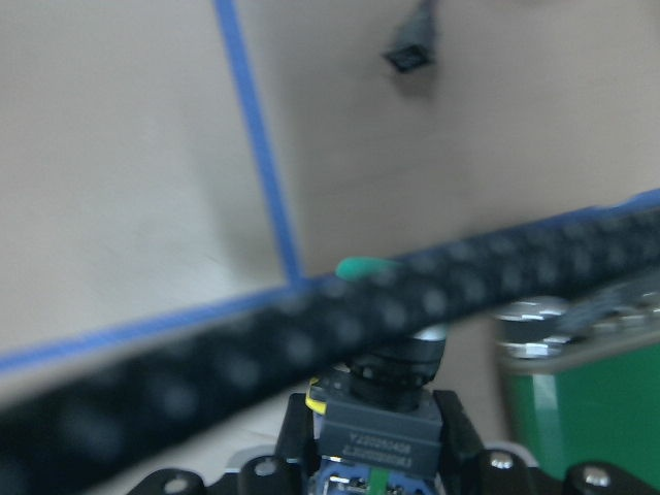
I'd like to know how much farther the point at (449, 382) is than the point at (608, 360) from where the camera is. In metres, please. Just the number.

0.063

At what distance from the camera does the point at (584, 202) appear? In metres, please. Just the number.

0.273

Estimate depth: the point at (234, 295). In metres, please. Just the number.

0.259

